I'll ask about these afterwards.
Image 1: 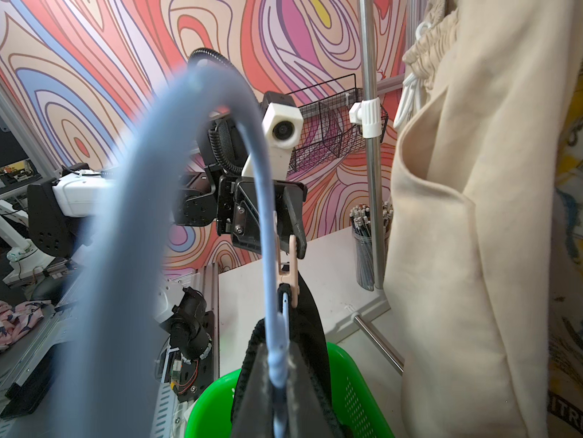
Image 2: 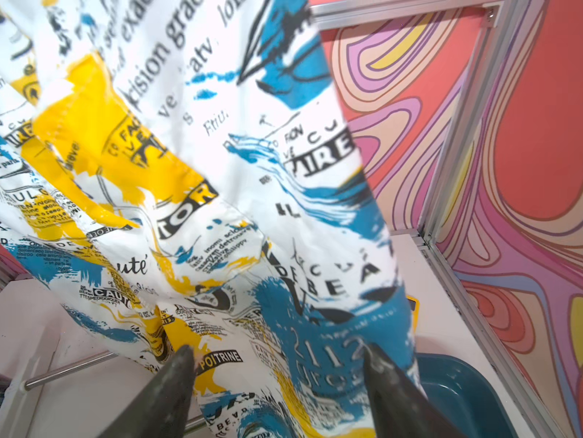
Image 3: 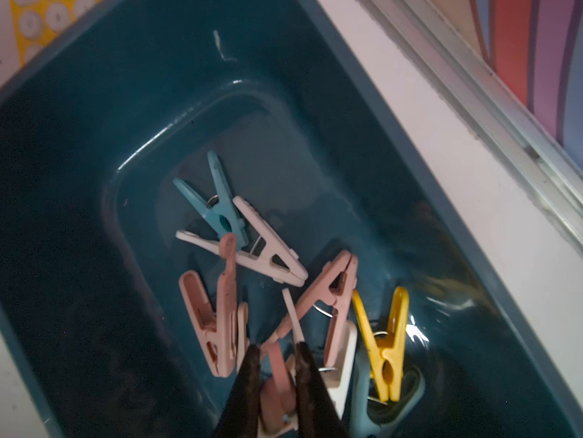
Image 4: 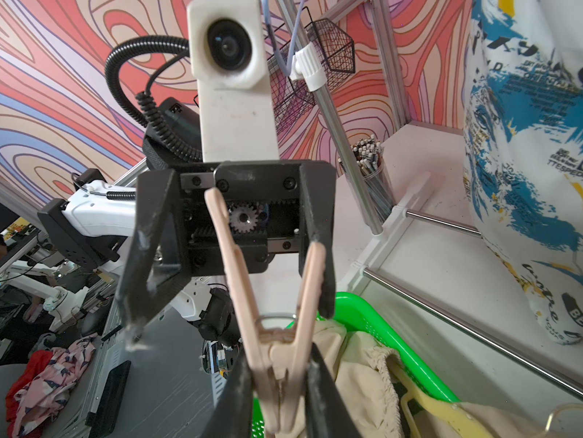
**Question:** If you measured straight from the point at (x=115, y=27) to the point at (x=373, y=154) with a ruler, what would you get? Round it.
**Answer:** 0.60 metres

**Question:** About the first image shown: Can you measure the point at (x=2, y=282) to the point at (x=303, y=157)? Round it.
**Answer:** 1.31 metres

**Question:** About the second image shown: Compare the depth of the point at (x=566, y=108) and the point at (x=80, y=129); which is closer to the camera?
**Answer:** the point at (x=80, y=129)

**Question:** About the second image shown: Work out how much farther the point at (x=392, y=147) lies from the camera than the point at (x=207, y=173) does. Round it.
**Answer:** 0.44 metres

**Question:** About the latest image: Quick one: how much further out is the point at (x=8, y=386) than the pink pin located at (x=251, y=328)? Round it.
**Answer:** 0.76 metres

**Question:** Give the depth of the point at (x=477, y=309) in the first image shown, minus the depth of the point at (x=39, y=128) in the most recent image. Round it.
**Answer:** -0.39 metres

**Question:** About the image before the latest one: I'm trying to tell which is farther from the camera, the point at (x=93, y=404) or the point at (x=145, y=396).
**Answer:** the point at (x=145, y=396)

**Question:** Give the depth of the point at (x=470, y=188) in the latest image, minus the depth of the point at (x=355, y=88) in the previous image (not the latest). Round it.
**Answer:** 0.32 metres

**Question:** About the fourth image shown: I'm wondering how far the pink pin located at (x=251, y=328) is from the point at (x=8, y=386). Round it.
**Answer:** 1.39 metres

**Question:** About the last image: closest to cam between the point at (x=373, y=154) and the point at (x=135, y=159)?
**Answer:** the point at (x=373, y=154)

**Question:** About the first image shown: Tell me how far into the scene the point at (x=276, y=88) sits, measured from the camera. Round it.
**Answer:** 0.67 metres

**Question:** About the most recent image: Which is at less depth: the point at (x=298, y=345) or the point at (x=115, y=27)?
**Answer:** the point at (x=298, y=345)

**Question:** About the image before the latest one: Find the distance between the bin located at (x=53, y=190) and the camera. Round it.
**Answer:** 0.12 metres

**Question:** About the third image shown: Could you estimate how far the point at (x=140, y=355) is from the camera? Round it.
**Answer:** 0.13 metres

